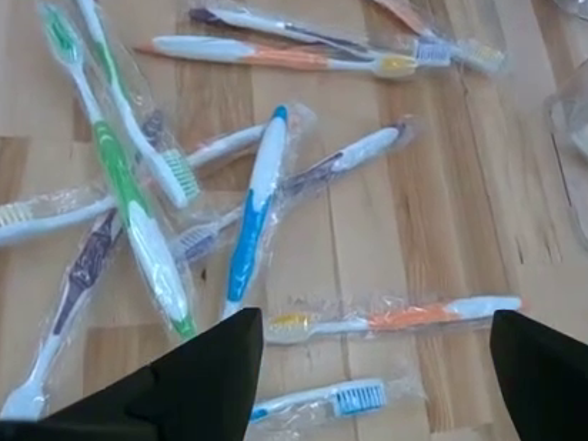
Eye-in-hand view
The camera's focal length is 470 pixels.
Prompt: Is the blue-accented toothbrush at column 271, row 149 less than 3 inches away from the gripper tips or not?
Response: Nope.

